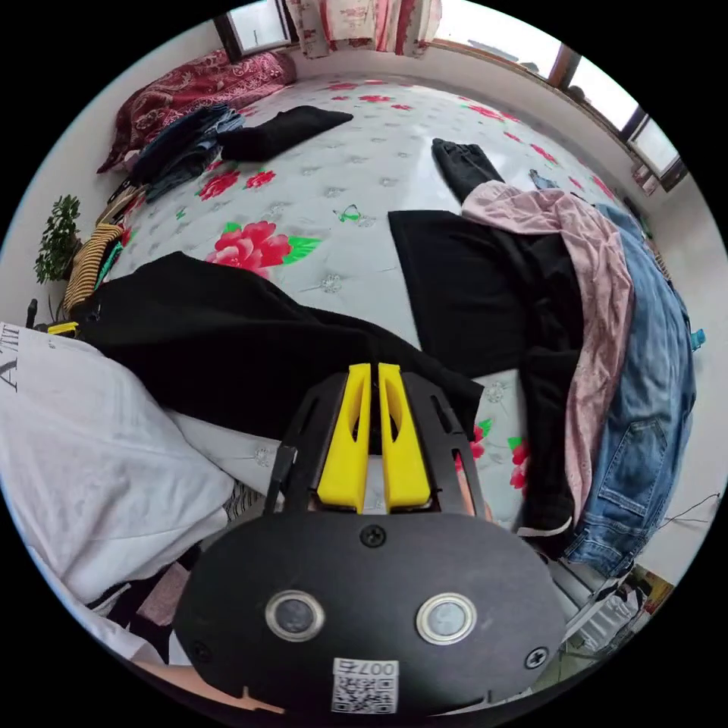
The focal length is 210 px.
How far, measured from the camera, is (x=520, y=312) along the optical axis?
28.8 cm

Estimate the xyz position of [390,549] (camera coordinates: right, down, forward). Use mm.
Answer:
(6, 43, 41)

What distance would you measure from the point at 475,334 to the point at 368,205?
29.7cm

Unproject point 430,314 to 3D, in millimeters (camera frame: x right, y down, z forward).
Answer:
(94, -84, 291)

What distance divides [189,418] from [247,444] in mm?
126

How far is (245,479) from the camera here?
0.911 ft

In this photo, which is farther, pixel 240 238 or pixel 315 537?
pixel 240 238

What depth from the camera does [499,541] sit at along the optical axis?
0.04 metres

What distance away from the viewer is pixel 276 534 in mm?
44

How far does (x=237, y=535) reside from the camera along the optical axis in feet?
0.14

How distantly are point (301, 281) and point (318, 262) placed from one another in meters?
0.04

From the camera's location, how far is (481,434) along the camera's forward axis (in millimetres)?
276

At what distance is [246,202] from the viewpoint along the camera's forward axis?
33.5cm

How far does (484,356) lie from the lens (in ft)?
0.93

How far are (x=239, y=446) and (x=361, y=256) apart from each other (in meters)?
0.35

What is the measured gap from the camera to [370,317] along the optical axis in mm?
293

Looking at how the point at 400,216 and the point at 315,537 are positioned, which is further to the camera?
the point at 400,216

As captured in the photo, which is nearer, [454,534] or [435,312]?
[454,534]

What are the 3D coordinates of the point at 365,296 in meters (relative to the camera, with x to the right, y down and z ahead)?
(0.000, -0.111, 0.297)

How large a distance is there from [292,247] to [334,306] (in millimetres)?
140

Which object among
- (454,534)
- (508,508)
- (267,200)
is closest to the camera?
(454,534)

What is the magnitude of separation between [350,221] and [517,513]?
22.67 inches

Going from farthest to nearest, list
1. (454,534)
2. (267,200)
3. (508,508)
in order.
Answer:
(267,200) > (508,508) > (454,534)
